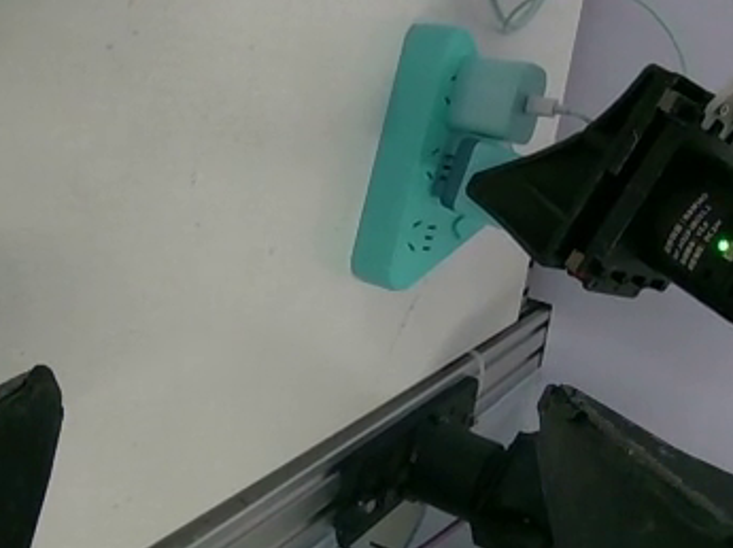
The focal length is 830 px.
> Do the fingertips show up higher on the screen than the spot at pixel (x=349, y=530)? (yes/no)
yes
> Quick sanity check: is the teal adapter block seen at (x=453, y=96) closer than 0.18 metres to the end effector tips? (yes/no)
no
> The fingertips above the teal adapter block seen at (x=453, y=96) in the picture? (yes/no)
no
